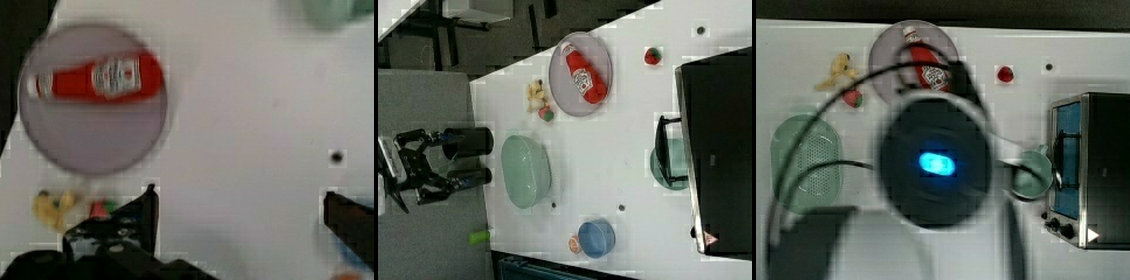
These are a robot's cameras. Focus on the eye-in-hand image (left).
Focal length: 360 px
distance camera pixel (x=89, y=258)
10.4cm
From this vantage point, how far off is pixel (x=41, y=258)?
9.5cm
Find the depth of pixel (x=45, y=254).
9.6cm
Looking at this photo, what's the depth of pixel (x=351, y=223)?
15.4cm
I want to know how far pixel (x=120, y=246) is from the camera.
10.2cm
